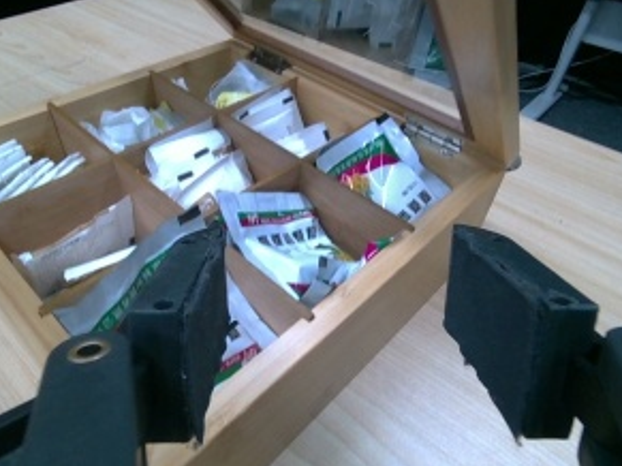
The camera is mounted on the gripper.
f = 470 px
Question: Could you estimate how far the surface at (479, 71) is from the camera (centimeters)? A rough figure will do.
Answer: Roughly 21 cm.

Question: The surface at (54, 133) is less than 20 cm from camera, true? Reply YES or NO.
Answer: NO.

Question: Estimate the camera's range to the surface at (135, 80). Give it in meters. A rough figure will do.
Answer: Roughly 0.30 m.

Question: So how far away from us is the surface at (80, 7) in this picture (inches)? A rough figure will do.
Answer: Roughly 22 in.

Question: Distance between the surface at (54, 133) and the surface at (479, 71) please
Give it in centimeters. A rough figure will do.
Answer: Roughly 24 cm.

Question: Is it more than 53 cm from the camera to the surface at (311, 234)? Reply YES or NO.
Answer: NO.

